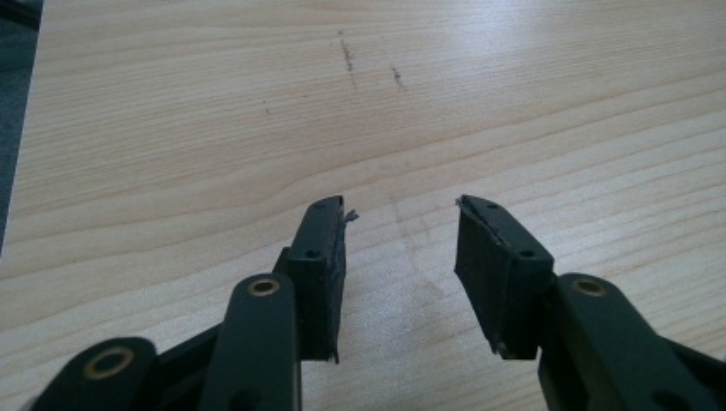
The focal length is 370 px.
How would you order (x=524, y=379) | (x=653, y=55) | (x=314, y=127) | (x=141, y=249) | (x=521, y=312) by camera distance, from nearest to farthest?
(x=521, y=312) < (x=524, y=379) < (x=141, y=249) < (x=314, y=127) < (x=653, y=55)

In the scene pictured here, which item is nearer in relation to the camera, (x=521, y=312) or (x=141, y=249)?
(x=521, y=312)

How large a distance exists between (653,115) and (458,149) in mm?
94

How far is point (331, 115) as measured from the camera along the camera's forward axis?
0.17 meters

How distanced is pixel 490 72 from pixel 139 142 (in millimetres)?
165

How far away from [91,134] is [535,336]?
18.8 centimetres

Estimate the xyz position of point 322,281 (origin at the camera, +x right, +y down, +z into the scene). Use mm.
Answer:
(-8, 15, 74)

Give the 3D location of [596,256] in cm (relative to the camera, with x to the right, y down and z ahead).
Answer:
(8.8, 1.9, 13.8)

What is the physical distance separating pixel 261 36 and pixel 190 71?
1.56 inches

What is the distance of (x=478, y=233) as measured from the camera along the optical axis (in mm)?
88

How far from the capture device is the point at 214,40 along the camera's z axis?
0.19 metres

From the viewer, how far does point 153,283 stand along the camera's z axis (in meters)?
0.13

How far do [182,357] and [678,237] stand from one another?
6.79 inches

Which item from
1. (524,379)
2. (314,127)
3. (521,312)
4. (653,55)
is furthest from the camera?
(653,55)

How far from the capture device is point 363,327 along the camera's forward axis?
0.13 metres

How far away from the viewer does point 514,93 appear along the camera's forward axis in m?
0.17

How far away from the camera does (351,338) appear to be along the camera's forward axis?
0.409 feet

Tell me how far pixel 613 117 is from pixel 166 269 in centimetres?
20.0

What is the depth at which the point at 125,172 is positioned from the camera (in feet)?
0.51

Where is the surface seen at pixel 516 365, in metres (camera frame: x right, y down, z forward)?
(0.051, 0.053, 0.121)

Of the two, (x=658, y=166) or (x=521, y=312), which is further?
(x=658, y=166)

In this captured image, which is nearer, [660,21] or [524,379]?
[524,379]

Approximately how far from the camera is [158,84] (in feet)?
0.58
